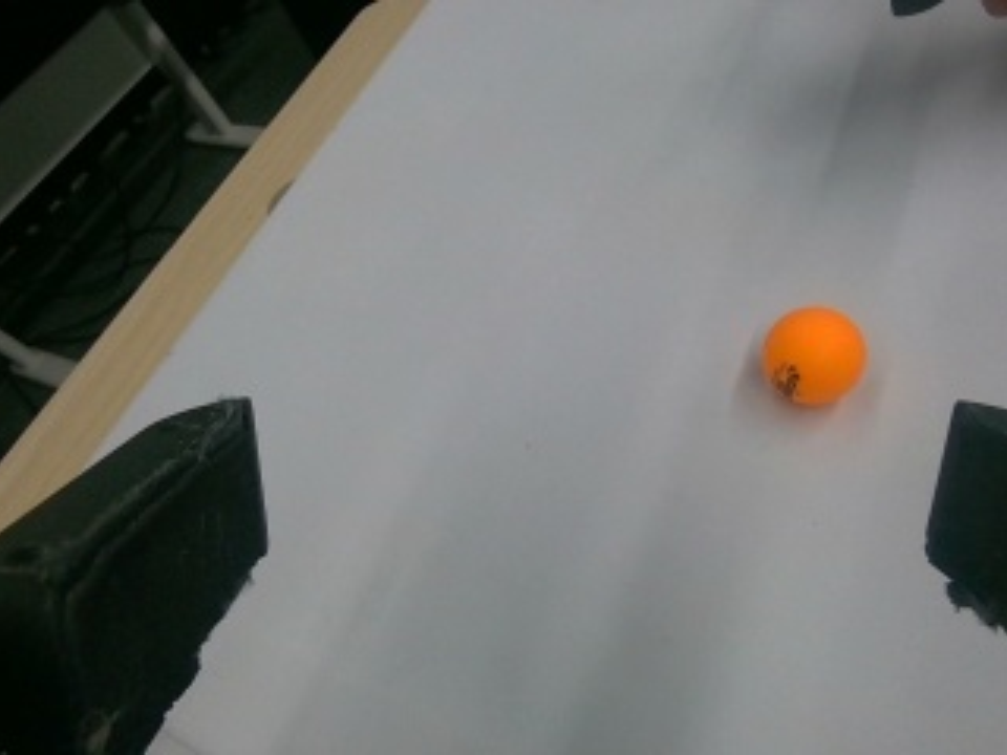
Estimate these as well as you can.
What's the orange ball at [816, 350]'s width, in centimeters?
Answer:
3.8cm
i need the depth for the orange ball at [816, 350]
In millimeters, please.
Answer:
266mm
